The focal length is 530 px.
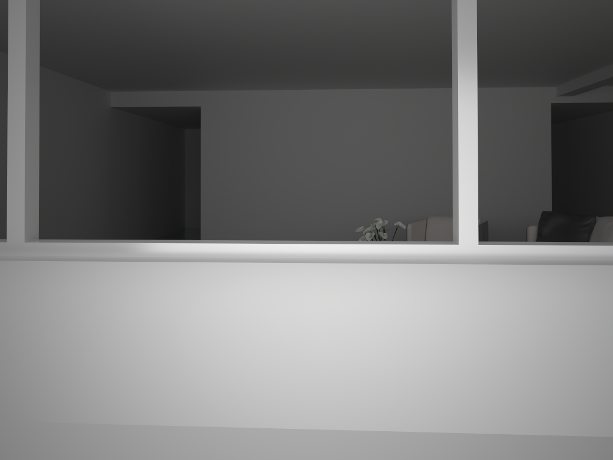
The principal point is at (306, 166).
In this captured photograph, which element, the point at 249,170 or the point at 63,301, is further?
the point at 249,170

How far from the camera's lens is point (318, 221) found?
7.91 meters

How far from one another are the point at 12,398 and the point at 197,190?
9526 millimetres

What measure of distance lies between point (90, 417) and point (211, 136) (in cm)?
569

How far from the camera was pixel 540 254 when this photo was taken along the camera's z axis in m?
2.18

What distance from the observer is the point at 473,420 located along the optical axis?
249 cm

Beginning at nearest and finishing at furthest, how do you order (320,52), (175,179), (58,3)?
(58,3), (320,52), (175,179)

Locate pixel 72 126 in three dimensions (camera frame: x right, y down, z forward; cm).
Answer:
(-307, -52, 692)

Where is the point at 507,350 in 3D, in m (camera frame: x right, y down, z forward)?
(0.95, 0.86, 2.49)

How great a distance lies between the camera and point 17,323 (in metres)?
2.62

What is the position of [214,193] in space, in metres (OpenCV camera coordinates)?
(-1.40, 0.41, 8.00)

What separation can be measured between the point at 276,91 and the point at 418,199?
2.67 metres

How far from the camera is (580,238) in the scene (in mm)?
5362

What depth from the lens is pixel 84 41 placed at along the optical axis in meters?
5.03

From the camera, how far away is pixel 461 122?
2.20 m

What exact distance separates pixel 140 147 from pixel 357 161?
3972 millimetres

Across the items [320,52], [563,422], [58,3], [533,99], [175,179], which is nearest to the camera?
[563,422]

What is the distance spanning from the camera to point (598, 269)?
8.10 ft

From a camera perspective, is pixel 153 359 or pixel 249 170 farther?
pixel 249 170

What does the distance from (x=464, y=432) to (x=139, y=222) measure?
25.3 ft

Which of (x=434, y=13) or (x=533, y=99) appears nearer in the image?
(x=434, y=13)

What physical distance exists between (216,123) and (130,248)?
586 centimetres

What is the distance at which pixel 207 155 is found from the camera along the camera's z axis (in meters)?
8.01
